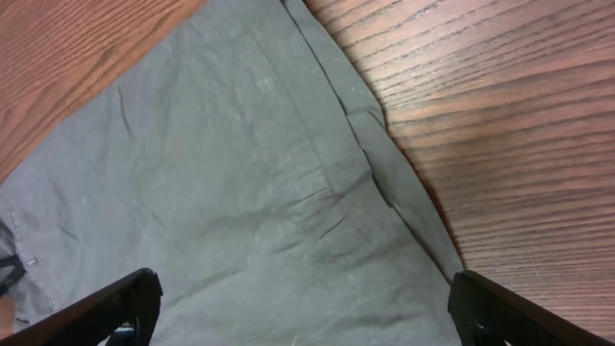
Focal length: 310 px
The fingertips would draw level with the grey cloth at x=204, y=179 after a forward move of 17.2 centimetres.
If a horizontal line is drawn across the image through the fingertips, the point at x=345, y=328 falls below it.
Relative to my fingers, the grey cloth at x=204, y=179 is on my left.
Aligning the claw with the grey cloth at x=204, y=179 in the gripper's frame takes 8.9 centimetres to the left and 4.7 centimetres down.
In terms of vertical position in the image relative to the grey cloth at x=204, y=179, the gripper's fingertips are further down.
